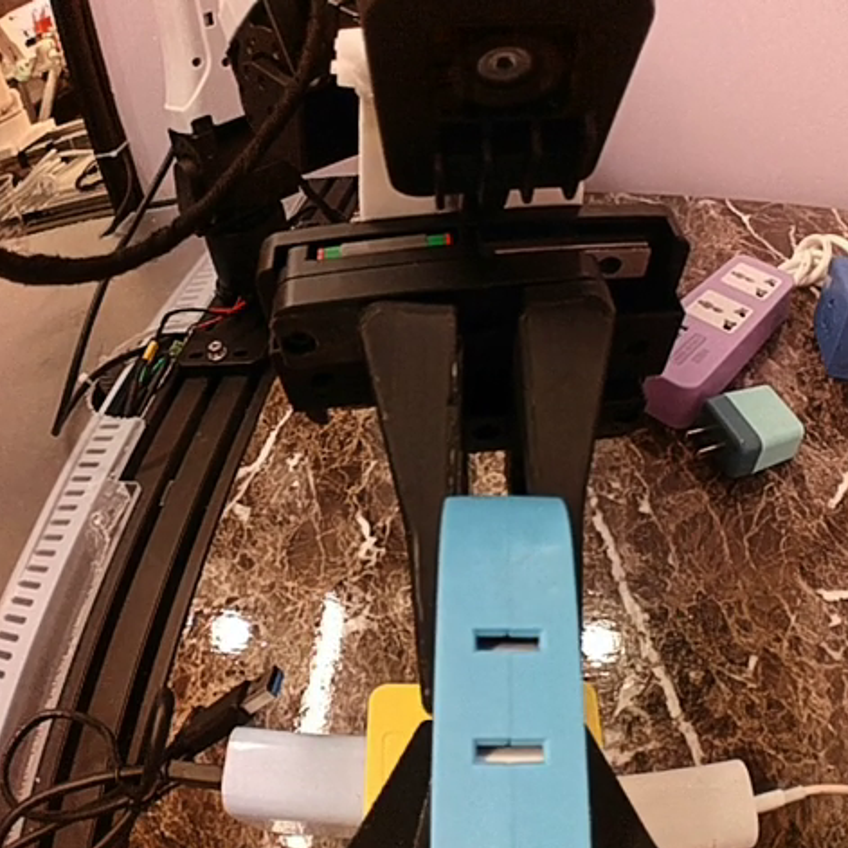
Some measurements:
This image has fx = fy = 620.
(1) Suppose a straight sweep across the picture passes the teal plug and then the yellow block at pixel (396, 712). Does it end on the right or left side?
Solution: left
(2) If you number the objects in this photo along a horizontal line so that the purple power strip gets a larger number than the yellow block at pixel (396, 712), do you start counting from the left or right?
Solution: left
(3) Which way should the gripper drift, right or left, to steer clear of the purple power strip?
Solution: left
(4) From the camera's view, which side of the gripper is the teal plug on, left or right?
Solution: right
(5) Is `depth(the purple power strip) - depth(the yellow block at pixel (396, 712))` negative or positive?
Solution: positive
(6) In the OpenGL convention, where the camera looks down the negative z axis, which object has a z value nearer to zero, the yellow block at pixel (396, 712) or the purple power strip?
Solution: the yellow block
